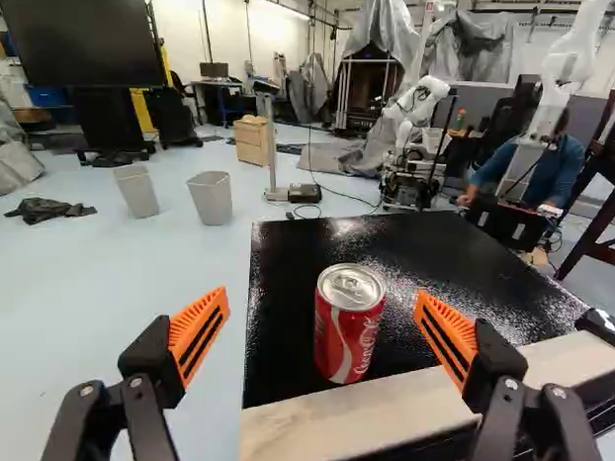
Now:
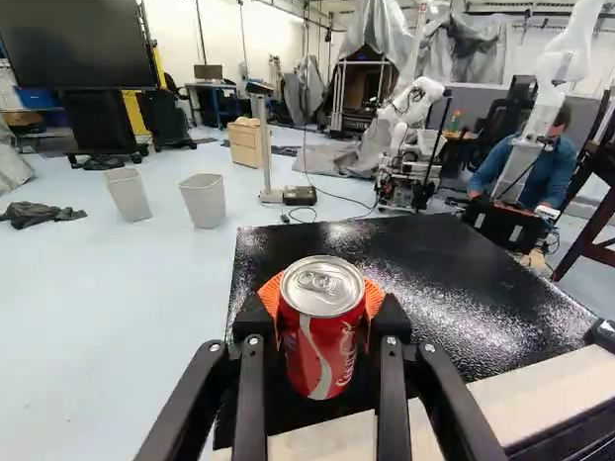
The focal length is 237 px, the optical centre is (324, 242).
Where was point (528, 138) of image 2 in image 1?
[532, 137]
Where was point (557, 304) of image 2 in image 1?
[551, 294]
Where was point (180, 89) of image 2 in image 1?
[186, 87]
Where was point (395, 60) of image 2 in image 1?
[400, 59]
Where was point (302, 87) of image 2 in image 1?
[307, 85]
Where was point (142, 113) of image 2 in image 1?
[150, 111]
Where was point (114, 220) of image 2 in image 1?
[123, 216]
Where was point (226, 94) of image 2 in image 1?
[232, 92]
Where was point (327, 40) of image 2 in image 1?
[332, 37]
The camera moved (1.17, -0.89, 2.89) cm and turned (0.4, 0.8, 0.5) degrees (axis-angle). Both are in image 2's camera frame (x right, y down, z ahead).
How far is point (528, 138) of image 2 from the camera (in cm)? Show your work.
Same point in image 1: (532, 137)
Lens distortion: small
With the camera's turn undone = (532, 137) rotated by (-0.4, -0.8, -0.5) degrees = (525, 138)
Disparity in x = 525 − 528 = -3 px, too small to triangulate
Depth ≈ 117.7 cm
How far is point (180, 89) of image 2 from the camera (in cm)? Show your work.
Same point in image 1: (186, 87)
Lens distortion: small
With the camera's turn undone = (186, 87) rotated by (-0.4, -0.8, -0.5) degrees = (181, 89)
Disparity in x = 181 − 180 = 1 px, too small to triangulate
Depth ≈ 561.7 cm
